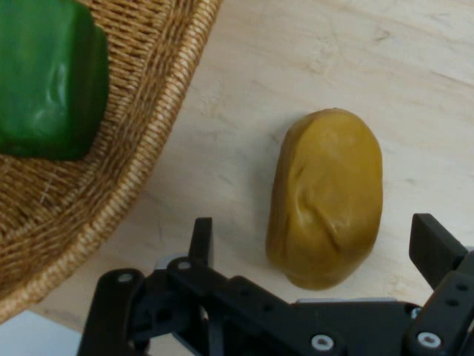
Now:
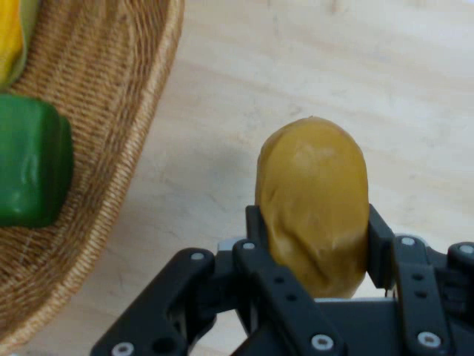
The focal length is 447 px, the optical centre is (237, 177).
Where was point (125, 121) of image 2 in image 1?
[172, 39]
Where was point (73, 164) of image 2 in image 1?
[108, 88]
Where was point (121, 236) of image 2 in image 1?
[163, 179]
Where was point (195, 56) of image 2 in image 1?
out of view
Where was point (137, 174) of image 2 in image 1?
[185, 105]
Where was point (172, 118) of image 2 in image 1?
[228, 40]
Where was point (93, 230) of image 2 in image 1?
[134, 159]
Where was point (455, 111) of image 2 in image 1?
out of view
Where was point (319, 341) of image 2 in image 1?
on the gripper
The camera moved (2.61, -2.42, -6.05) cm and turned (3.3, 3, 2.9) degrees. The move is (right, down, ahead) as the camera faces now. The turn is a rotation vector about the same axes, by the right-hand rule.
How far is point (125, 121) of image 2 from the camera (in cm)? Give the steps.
Same point in image 1: (172, 39)
Lens distortion: small
With the camera's turn undone = (172, 39) rotated by (-3.3, -3, -2.9) degrees = (143, 70)
Disparity in y = 70 - 121 = -51 px
Pixels from centre = 70 - 177 = -107 px
Depth = (focal length * move down - pixels from centre * move ahead) / disparity = (447 * (-2.42) - (-107) * (-6.05)) / (-51) = (-1081.74 - 647.35) / (-51) = -1729.09 / (-51) = 33.9 cm
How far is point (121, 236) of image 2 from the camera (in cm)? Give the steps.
Same point in image 1: (163, 179)
Lens distortion: small
With the camera's turn undone = (163, 179) rotated by (-3.3, -3, -2.9) degrees = (139, 209)
Disparity in y = 209 - 236 = -27 px
Pixels from centre = 209 - 177 = 32 px
Depth = (focal length * move down - pixels from centre * move ahead) / disparity = (447 * (-2.42) - 32 * (-6.05)) / (-27) = (-1081.74 - (-193.6)) / (-27) = -888.14 / (-27) = 32.9 cm
